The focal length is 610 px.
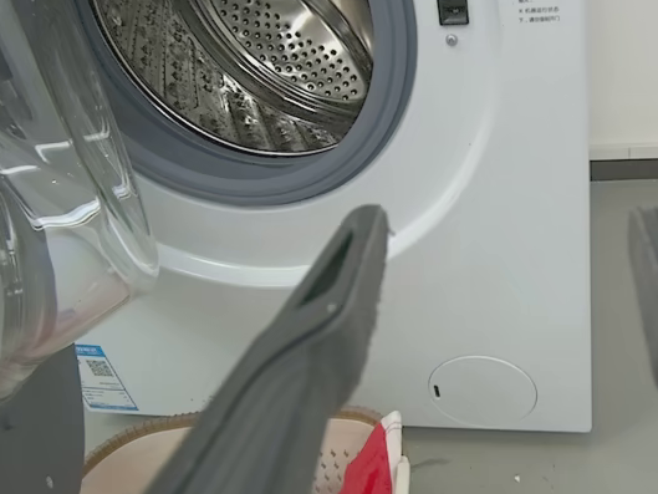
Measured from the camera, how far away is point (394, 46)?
46.8 cm

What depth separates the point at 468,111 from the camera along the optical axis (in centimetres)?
47.7

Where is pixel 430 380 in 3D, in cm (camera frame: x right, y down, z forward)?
(10.5, 14.0, 65.2)

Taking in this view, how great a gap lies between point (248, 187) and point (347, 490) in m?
0.282

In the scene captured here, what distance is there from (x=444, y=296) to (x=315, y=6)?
495mm

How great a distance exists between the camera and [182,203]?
63.6 centimetres

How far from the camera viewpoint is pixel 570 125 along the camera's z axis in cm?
43.4

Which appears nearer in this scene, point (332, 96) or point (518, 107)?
point (518, 107)

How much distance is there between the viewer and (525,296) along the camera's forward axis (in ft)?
1.796

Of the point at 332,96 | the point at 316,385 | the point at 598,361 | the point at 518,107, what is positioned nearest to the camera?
the point at 316,385

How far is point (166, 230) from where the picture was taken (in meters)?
0.656

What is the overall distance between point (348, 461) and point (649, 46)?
785mm

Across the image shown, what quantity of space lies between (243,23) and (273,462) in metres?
0.910

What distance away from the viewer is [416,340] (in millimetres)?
623

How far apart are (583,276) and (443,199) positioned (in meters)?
0.144

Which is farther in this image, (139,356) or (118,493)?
(139,356)

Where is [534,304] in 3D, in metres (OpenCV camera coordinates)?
(0.186, 0.055, 0.550)

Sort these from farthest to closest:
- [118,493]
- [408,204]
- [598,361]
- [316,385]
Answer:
[598,361], [118,493], [408,204], [316,385]

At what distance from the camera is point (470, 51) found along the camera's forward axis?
17.61 inches

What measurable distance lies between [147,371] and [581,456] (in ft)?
1.629

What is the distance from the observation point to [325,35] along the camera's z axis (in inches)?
34.73

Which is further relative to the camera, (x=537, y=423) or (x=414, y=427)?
(x=414, y=427)

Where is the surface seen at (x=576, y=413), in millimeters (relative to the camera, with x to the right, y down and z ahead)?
(256, 179, 623)
